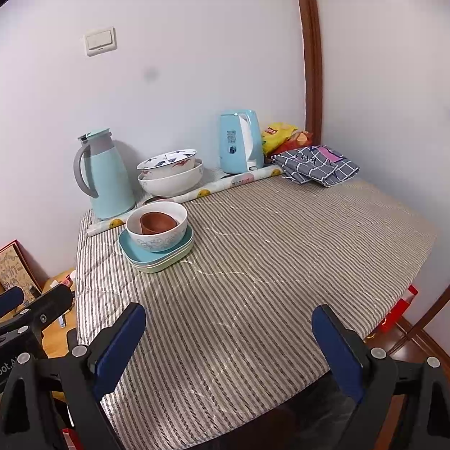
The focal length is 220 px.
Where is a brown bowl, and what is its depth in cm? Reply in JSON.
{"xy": [153, 223], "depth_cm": 41.7}
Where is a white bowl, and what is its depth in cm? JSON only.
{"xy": [157, 242], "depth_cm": 37.4}
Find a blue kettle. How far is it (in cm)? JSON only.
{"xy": [101, 176], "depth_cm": 47.4}
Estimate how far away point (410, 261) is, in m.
0.367
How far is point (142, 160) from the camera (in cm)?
63.1
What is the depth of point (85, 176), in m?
0.467
